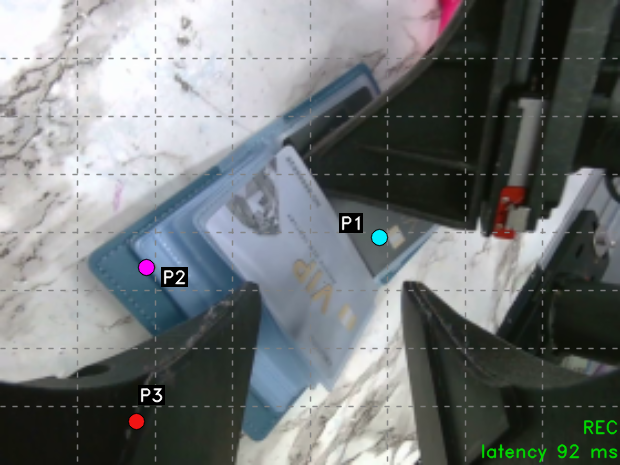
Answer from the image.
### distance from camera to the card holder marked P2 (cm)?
15.6 cm

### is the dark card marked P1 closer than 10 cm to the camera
No

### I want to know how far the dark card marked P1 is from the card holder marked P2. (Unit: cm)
10.9 cm

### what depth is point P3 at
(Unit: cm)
6.3 cm

